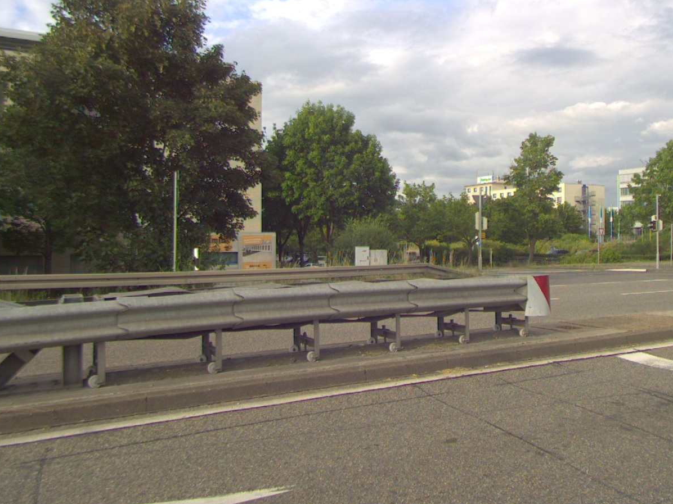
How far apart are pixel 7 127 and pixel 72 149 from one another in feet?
5.25

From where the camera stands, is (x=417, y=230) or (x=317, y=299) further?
(x=417, y=230)

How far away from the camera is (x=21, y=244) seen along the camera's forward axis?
28535 millimetres

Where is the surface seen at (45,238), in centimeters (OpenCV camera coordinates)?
(-1454, -68, 2889)

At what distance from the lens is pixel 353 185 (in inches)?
1634

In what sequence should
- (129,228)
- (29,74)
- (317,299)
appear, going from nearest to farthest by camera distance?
(317,299) < (29,74) < (129,228)

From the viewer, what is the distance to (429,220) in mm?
65480

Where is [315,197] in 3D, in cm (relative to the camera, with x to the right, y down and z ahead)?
(-154, -394, 4153)

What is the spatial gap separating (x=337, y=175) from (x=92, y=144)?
23594mm

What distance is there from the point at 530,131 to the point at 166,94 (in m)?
47.8

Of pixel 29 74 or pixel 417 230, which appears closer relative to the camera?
pixel 29 74

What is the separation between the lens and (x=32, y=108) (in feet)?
51.0

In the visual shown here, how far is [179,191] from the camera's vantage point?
16841mm

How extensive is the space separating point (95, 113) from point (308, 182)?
26446mm

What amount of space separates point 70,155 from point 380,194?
96.4 ft

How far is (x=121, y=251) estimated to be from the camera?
1659 cm

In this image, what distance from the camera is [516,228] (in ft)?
188

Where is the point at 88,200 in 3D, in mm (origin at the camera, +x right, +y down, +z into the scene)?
(-6921, -1395, 16038)

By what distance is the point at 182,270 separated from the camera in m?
14.5

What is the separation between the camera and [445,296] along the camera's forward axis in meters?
6.41

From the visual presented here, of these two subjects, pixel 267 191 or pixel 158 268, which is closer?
pixel 158 268

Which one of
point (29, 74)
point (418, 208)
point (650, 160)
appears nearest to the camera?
point (29, 74)

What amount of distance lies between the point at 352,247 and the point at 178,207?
61.5ft
